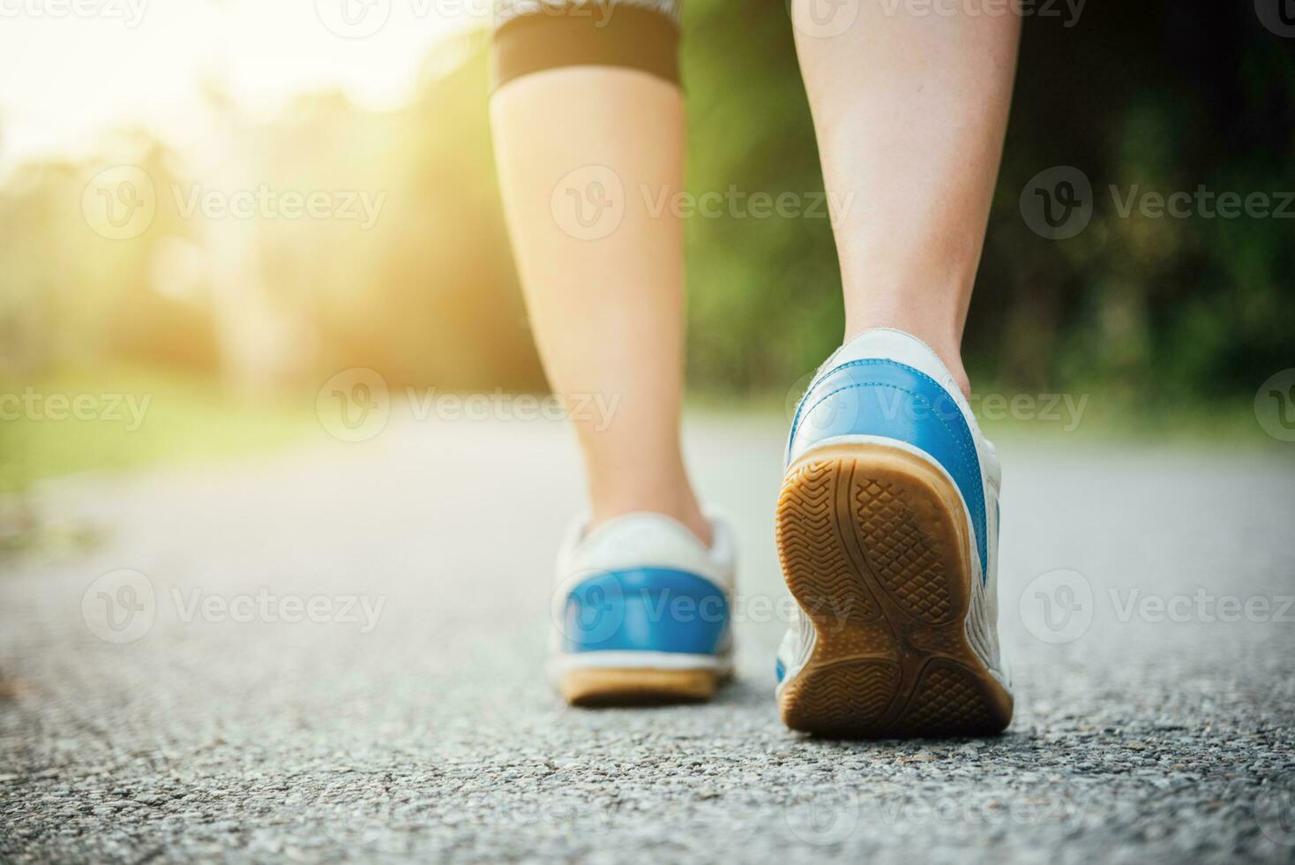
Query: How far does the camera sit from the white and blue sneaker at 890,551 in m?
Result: 0.592
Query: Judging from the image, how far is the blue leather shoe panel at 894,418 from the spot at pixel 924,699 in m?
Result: 0.123
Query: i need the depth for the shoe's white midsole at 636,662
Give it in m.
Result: 0.745
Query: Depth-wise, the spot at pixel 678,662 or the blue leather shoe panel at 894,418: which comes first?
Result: blue leather shoe panel at 894,418
